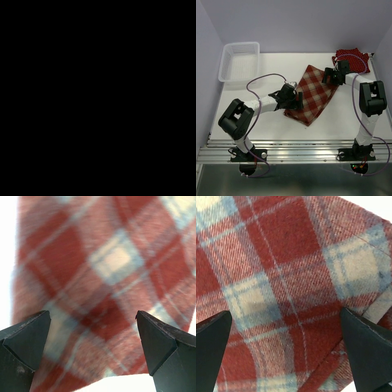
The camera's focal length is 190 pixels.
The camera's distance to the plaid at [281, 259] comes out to fourteen centimetres.
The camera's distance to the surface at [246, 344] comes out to seventeen centimetres.
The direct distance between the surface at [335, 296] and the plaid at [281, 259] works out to five centimetres.
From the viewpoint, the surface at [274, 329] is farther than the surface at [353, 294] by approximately two centimetres.
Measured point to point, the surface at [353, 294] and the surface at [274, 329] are seven centimetres apart.
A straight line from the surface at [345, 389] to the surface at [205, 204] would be nineteen centimetres long.
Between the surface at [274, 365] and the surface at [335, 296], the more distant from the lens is the surface at [274, 365].
